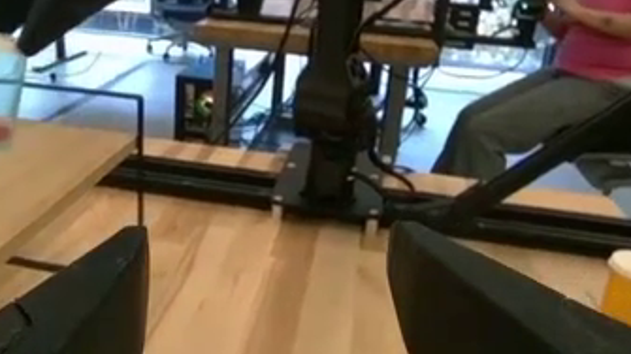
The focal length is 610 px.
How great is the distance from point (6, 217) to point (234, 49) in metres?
1.772

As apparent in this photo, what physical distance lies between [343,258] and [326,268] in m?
0.028

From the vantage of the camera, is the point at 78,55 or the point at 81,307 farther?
the point at 78,55

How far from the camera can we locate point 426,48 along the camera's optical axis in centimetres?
187.0

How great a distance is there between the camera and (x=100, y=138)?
0.480 metres

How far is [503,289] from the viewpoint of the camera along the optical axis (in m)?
0.083

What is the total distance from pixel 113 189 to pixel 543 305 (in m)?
0.713

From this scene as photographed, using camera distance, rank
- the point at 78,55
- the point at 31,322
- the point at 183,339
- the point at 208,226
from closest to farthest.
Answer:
1. the point at 31,322
2. the point at 183,339
3. the point at 208,226
4. the point at 78,55

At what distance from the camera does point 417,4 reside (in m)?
2.212

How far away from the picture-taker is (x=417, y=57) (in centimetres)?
187.9

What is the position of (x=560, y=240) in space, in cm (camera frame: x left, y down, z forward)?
(-25.8, 6.7, 71.6)

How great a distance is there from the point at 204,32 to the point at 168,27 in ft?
8.382

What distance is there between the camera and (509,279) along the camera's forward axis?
87mm

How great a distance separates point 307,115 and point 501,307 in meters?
0.615

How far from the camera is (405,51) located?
6.151ft

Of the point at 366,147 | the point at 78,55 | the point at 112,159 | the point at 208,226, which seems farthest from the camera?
the point at 78,55

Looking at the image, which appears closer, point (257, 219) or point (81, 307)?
point (81, 307)

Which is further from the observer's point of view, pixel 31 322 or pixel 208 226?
pixel 208 226

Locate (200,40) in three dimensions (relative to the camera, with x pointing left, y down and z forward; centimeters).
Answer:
(39.3, -46.2, 201.6)

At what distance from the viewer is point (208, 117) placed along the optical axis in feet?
8.527

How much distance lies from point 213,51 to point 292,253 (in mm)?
1521

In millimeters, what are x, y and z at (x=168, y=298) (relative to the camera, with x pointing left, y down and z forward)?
(133, 109, 540)

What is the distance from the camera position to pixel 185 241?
637 mm
